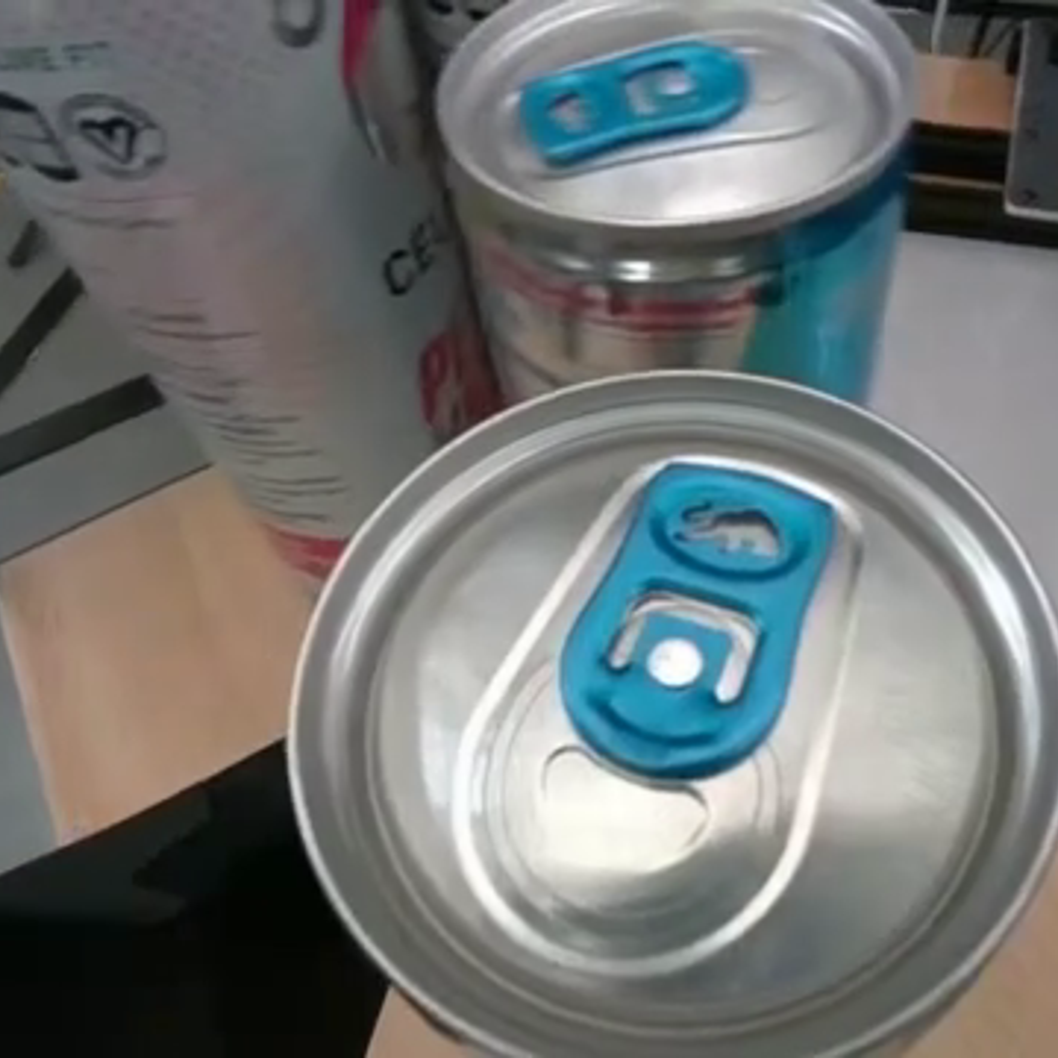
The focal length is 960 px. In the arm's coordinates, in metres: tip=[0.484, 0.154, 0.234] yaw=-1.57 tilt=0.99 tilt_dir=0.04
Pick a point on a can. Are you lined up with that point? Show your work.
Can: pixel (680, 733)
Where the gripper would land if lowered straight down: (746, 704)
Error right in the picture ≈ -0.006 m
Error up in the picture ≈ -0.017 m
Picture right, in the arm's axes = (cos(yaw), sin(yaw)) = (cos(-1.57), sin(-1.57)) = (0.001, -1.000)
Picture up, in the arm's axes = (-sin(yaw), cos(yaw)) = (1.000, 0.001)
Move = error right · picture right + error up · picture up = -0.006 · (0.001, -1.000) + (-0.017) · (1.000, 0.001) = (-0.017, 0.006) m
Goal = tip + move = (0.484, 0.154) + (-0.017, 0.006) = (0.467, 0.160) m
Length of the move = √((-0.017)² + 0.006²) = 0.018 m
Lined up (within 0.02 m)? 0.018 < 0.02, so yes
